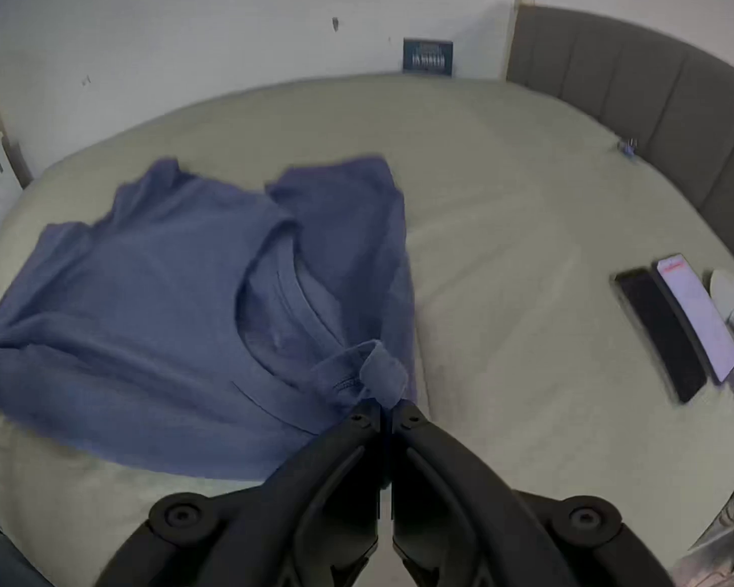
Which is at less depth: the point at (x=180, y=227) or the point at (x=406, y=27)? Answer: The point at (x=180, y=227).
How far does the point at (x=281, y=384) sit from the point at (x=241, y=136)? In cm, please. Answer: 44 centimeters.
What depth would a depth sensor at the camera report for the point at (x=281, y=384)? In cm, please. Answer: 16 centimeters.
